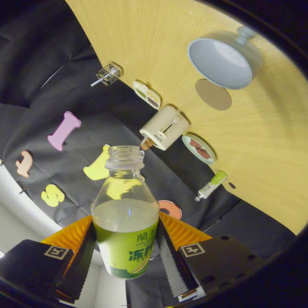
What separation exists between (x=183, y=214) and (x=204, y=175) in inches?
13.77

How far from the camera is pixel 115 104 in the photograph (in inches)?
29.30

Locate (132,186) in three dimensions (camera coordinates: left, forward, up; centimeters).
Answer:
(1.6, 10.2, -2.9)

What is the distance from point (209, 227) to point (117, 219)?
1092 mm

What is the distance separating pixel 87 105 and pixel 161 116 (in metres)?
0.533

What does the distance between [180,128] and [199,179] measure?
0.480 meters

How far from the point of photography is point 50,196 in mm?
805

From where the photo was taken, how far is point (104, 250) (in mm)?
90

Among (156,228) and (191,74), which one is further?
(191,74)

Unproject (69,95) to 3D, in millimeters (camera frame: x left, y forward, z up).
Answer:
(537, 706, 462)

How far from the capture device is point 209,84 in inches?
10.44

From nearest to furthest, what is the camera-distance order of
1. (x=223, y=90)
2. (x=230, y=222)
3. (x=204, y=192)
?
(x=223, y=90) → (x=204, y=192) → (x=230, y=222)

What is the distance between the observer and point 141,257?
3.54 inches

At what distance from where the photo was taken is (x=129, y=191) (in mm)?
99

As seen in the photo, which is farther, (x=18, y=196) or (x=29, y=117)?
(x=18, y=196)

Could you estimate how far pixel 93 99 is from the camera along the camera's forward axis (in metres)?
0.727

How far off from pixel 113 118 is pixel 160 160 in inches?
15.70

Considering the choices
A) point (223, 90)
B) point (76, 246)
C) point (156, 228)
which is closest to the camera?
point (76, 246)

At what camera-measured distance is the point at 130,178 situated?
10.4 cm

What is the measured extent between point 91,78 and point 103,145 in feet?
1.706

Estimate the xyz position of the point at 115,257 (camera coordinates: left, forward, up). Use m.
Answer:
(0.027, 0.085, -0.106)

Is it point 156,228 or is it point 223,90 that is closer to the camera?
point 156,228

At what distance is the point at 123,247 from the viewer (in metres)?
0.084
